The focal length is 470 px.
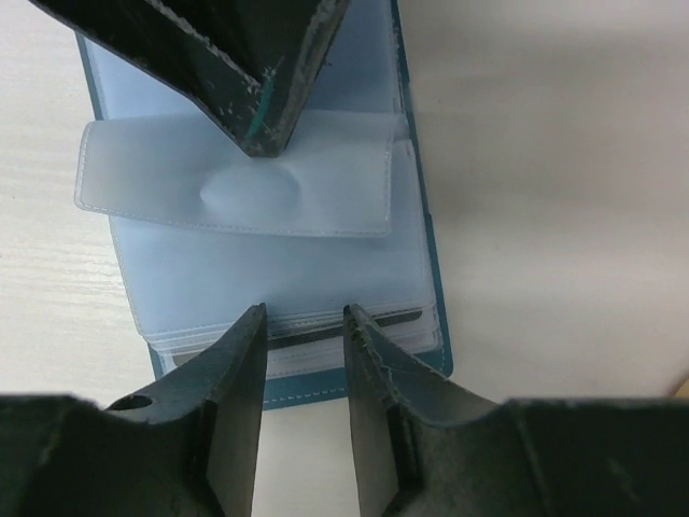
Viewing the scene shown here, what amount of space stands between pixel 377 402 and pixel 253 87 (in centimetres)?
7.6

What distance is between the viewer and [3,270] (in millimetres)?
154

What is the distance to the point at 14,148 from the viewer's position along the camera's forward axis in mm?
150

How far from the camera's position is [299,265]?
15.3 centimetres

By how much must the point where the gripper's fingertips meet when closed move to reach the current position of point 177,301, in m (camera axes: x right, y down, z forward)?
(-0.043, -0.003, 0.003)

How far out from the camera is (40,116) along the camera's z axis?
149 millimetres

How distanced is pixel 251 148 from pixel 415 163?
5.5 centimetres

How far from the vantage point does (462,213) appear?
0.163 m

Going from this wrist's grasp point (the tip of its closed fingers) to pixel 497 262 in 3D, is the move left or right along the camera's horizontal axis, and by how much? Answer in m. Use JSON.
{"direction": "right", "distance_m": 0.066}

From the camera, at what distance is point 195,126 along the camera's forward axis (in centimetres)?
14.5

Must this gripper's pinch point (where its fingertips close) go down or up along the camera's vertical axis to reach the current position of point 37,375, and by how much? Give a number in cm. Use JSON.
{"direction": "down", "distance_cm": 2.5}

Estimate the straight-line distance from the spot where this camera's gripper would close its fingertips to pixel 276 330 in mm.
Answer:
15

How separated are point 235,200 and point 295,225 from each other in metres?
0.021

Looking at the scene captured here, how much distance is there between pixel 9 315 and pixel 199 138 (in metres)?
0.095

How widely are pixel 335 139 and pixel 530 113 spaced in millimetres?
66

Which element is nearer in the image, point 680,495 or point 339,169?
point 680,495

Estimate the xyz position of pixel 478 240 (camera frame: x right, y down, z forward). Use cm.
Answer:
(4.6, -0.6, 16.4)

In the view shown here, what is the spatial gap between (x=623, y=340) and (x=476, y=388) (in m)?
0.055

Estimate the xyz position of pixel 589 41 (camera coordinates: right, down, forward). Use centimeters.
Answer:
(8.0, -7.1, 15.8)

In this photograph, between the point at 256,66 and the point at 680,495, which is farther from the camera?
the point at 256,66

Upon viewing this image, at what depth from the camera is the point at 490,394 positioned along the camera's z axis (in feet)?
0.563

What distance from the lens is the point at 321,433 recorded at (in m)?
0.169

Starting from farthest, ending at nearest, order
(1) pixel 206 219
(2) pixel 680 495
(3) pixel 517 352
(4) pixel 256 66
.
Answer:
(3) pixel 517 352 > (1) pixel 206 219 > (4) pixel 256 66 > (2) pixel 680 495

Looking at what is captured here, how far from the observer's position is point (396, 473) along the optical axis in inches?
2.23

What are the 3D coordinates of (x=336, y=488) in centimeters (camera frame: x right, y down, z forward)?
(-0.3, 8.6, 17.3)

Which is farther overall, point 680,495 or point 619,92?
point 619,92

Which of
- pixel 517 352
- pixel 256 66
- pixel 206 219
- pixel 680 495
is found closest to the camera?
pixel 680 495
